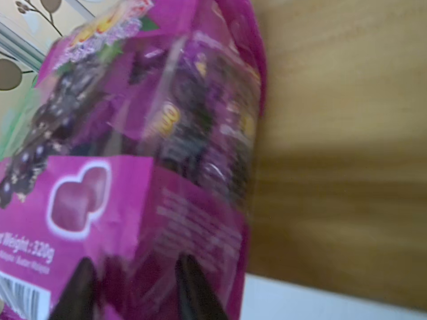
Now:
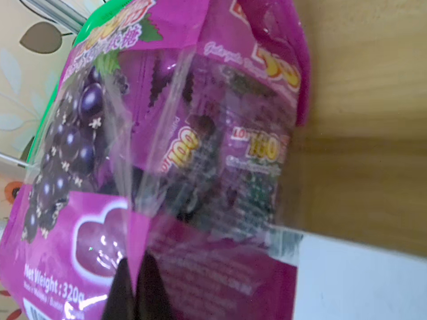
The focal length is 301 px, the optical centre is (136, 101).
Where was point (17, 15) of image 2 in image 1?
out of view
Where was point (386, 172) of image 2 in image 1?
[276, 211]
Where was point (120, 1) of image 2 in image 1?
hidden
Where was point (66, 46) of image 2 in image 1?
[27, 82]
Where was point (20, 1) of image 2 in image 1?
out of view
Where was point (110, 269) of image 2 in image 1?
moved
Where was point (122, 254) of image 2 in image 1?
moved
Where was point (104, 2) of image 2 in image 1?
hidden
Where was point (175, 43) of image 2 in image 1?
moved
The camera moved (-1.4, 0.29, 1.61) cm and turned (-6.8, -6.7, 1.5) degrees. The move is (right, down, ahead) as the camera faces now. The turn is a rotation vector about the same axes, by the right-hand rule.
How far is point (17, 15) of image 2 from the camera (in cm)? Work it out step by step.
Same point in image 1: out of view, so can't triangulate
Depth ≈ 66.1 cm
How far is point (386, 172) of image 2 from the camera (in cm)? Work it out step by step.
Same point in image 1: (276, 211)
Lens distortion: small, but non-square pixels can throw off triangulation
Depth ≈ 10.3 cm
